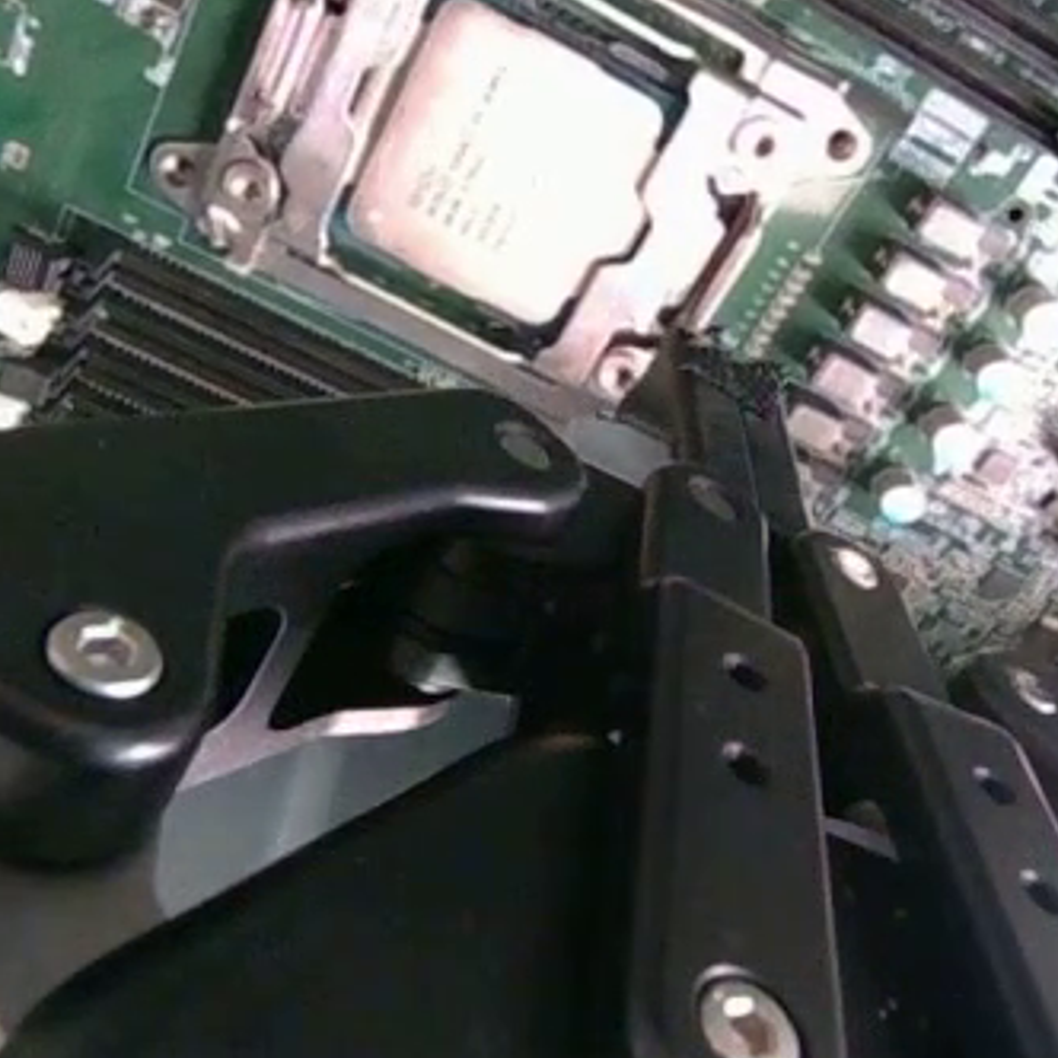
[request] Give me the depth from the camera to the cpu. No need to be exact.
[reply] 8 in
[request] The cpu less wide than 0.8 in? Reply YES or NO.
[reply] NO
